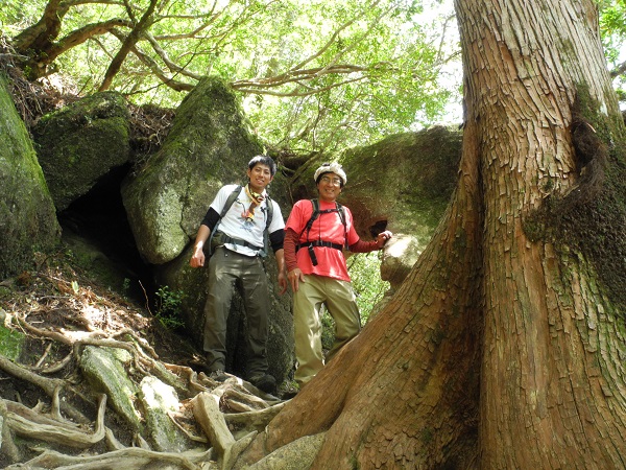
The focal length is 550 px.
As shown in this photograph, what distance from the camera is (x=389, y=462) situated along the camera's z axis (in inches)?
128

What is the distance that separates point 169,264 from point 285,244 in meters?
2.19

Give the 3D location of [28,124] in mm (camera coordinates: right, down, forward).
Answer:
(-3807, -1474, 7301)

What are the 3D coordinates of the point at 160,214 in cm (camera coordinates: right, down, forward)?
(-200, -27, 712)

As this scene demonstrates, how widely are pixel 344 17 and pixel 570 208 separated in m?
9.22

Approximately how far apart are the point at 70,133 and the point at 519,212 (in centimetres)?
633

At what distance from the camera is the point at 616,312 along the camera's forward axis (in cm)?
279

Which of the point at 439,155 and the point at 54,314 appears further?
the point at 439,155

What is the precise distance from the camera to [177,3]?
35.8 feet

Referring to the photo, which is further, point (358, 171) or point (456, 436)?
point (358, 171)

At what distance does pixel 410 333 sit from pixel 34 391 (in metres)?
3.07

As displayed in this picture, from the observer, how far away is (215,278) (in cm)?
615

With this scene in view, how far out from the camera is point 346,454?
10.9 ft

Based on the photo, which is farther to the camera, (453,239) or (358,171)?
(358,171)

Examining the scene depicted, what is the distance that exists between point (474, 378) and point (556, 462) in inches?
32.6

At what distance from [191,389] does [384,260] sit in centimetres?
263

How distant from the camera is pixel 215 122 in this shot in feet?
26.6

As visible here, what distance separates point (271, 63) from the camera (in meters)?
15.4

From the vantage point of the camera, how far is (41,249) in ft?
20.8

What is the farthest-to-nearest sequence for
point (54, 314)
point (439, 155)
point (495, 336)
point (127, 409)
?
point (439, 155) > point (54, 314) > point (127, 409) > point (495, 336)

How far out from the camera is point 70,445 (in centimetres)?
392

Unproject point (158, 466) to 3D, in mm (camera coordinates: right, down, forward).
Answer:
(-1120, 1671, 3943)

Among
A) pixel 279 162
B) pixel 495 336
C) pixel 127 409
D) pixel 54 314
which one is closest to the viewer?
pixel 495 336
